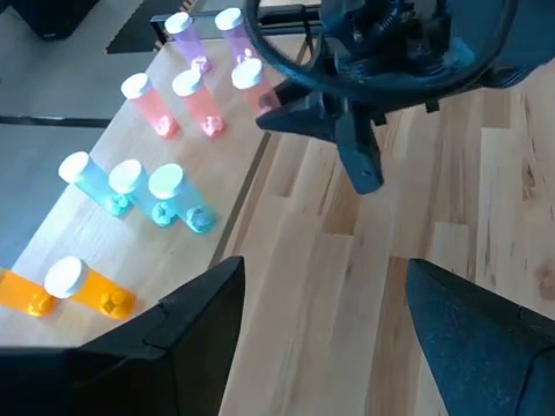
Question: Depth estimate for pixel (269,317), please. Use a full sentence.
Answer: The range from the camera to pixel (269,317) is 411 millimetres.

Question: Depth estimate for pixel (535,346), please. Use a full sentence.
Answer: The range from the camera to pixel (535,346) is 58 millimetres.

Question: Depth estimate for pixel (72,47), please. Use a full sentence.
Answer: The range from the camera to pixel (72,47) is 2874 millimetres.

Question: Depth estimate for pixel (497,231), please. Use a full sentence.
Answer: The range from the camera to pixel (497,231) is 384 millimetres.

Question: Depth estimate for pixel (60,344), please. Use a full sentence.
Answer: The range from the camera to pixel (60,344) is 291 millimetres.

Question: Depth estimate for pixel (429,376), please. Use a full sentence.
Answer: The range from the camera to pixel (429,376) is 334 millimetres.

